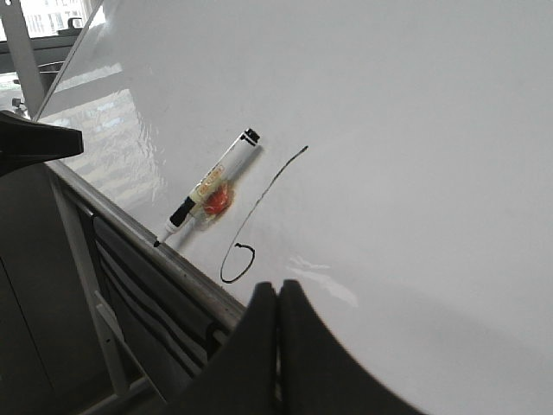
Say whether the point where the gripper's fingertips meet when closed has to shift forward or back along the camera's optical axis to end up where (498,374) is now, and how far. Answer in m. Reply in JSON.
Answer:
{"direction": "forward", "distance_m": 0.101}

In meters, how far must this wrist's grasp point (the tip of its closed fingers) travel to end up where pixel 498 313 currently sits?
0.163

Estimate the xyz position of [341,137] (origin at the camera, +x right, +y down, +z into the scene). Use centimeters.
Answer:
(4.9, -4.8, 33.6)

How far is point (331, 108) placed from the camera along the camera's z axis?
1.162ft

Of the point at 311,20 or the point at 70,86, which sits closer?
the point at 311,20

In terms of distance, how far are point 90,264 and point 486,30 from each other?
988 mm

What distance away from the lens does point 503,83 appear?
10.59 inches

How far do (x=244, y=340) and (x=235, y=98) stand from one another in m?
0.384

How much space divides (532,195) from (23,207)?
1084mm

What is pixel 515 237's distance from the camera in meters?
0.236

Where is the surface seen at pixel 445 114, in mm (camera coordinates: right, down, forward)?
(112, -56, 287)

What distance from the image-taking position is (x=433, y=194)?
0.898 ft

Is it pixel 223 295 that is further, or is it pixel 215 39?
pixel 215 39

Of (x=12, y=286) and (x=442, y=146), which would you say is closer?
(x=442, y=146)

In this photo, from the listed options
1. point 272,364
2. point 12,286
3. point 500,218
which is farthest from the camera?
point 12,286

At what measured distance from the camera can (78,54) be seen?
33.02 inches

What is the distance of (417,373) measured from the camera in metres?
0.245

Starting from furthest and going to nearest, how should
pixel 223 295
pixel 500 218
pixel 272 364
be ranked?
pixel 223 295 → pixel 500 218 → pixel 272 364

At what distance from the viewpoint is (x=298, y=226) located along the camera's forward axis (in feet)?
1.070

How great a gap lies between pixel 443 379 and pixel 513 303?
5.6 centimetres

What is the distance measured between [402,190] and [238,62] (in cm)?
25.7

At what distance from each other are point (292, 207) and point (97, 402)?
124.2 centimetres

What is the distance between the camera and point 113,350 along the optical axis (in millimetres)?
1155

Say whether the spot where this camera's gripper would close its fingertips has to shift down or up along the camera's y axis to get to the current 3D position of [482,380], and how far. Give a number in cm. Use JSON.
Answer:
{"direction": "down", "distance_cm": 6.3}

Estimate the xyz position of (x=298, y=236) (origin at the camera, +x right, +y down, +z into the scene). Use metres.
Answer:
(0.014, 0.029, 0.324)

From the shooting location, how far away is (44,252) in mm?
1076

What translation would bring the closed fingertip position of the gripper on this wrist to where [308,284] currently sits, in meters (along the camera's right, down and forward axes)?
(0.021, 0.032, 0.192)
